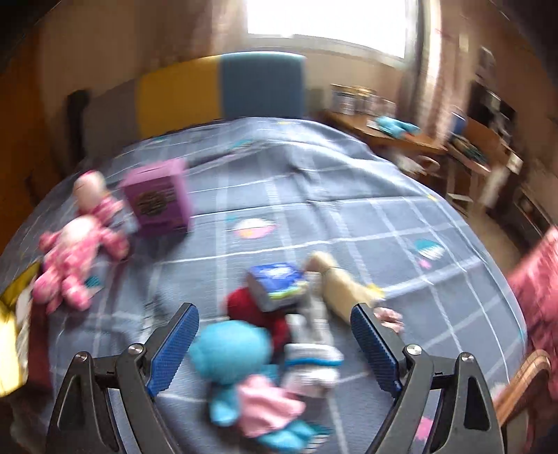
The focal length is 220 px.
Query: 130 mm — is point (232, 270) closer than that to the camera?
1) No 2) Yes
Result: 1
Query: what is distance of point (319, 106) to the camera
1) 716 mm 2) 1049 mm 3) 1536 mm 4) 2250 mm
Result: 2
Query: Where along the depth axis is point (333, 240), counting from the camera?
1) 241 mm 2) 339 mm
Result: 2
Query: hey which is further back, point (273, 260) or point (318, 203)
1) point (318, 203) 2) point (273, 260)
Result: 1
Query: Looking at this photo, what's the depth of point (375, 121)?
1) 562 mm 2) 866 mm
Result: 2
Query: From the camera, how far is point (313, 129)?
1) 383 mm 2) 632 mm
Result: 2
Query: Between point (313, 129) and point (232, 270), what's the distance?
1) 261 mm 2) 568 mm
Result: 2
